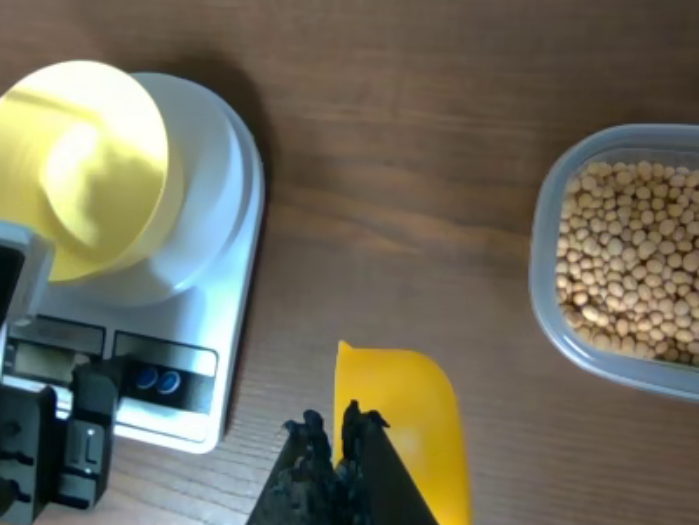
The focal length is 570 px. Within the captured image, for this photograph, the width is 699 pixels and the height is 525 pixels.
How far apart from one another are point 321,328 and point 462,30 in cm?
20.6

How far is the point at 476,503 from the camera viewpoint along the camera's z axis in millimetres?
317

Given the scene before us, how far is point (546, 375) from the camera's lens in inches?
12.68

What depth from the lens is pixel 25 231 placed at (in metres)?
0.239

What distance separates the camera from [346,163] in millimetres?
354

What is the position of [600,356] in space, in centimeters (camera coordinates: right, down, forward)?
(11.1, 4.2, 25.5)

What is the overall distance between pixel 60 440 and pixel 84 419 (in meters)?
0.013

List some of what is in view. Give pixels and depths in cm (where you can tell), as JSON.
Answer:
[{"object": "yellow scoop", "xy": [405, 431]}, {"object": "flat white scale", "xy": [211, 213], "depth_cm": 31.9}, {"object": "clear tub", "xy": [551, 328]}]

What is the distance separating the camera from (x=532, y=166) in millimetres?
341

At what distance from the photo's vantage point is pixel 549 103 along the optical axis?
1.131 ft

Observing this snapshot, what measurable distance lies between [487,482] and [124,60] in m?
0.357

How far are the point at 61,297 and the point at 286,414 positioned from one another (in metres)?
0.155

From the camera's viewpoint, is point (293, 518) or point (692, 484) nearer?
point (293, 518)

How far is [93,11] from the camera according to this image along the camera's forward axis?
39.3cm

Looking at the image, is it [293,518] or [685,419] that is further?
[685,419]

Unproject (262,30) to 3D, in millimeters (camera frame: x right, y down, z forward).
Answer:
(-59, -155, 374)

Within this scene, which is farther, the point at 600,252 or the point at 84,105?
the point at 84,105

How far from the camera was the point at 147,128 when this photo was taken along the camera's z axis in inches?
12.32
